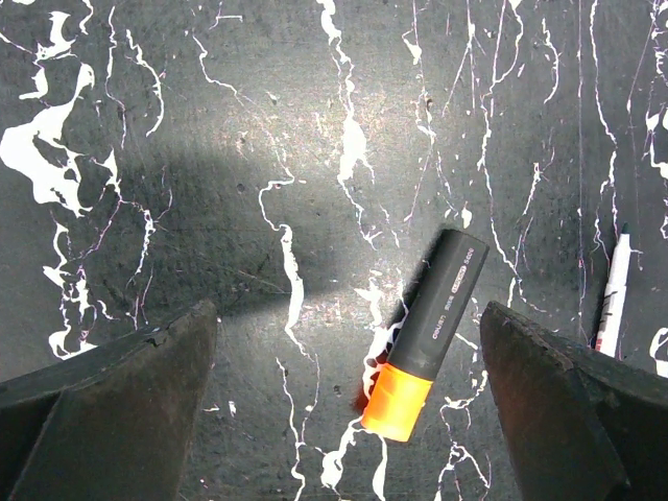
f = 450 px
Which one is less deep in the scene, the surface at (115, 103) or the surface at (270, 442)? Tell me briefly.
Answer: The surface at (115, 103), I think.
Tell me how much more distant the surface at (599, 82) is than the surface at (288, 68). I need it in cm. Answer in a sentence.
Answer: It's 3.5 centimetres deeper.
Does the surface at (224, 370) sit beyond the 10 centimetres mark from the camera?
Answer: yes
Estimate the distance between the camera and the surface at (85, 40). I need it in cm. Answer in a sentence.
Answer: It's roughly 17.7 centimetres from the lens.
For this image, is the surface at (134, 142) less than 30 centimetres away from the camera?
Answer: yes
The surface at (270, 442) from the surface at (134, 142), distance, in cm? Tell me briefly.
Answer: Close to 15.1 centimetres.
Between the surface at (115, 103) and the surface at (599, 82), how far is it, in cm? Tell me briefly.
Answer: Estimated: 23.4 centimetres.
